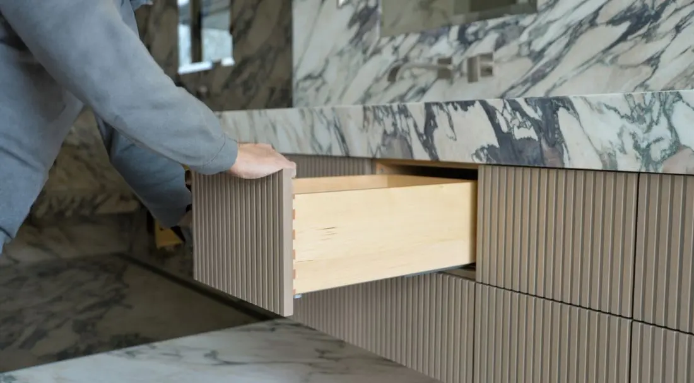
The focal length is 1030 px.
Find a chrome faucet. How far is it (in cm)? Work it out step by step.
Pixel: (438, 67)
Endpoints: (388, 72), (452, 67)
Apparent size = √((452 − 388)² + (72 − 67)²) = 64 px
Actual size ≈ 16.8 cm
Depth = focal length × actual size ÷ apparent size = 1030 × 16.8 ÷ 64 = 270.4 cm
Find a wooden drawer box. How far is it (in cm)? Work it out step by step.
Pixel: (326, 231)
Endpoints: (195, 242), (474, 221)
Apparent size = √((474 − 195)² + (242 − 221)²) = 280 px
Actual size ≈ 54.4 cm
Depth = focal length × actual size ÷ apparent size = 1030 × 54.4 ÷ 280 = 200.1 cm
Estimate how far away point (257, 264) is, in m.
1.980
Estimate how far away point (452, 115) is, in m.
2.135
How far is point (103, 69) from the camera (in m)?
1.811
